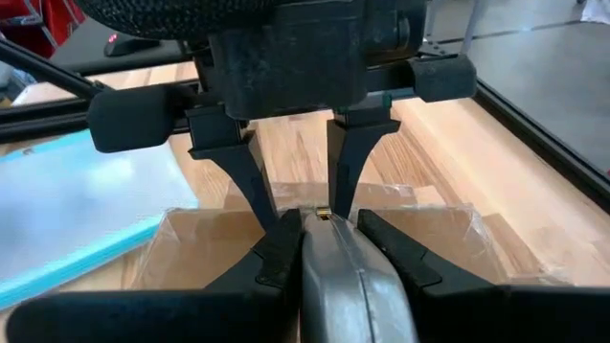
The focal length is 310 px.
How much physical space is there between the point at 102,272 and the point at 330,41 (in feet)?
1.010

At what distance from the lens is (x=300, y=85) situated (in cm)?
10.5

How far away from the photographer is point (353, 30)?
0.099 metres

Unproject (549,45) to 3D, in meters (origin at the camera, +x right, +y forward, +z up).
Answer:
(1.757, 2.256, 0.905)

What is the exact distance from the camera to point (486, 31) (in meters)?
2.492

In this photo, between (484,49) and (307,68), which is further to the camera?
(484,49)

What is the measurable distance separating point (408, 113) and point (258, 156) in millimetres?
349

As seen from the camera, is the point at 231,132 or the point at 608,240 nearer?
the point at 231,132

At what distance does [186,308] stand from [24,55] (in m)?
0.516

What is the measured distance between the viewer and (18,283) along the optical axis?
0.877 feet

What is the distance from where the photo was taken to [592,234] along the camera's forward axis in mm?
298

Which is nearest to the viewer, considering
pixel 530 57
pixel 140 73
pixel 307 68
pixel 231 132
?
pixel 307 68

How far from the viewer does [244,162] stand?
0.166m

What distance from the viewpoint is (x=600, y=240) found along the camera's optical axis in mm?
294

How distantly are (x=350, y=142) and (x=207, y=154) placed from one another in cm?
7.4

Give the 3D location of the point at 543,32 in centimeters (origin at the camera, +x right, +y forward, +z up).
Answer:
(184.6, 242.8, 107.8)

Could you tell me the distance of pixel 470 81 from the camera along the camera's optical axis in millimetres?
155
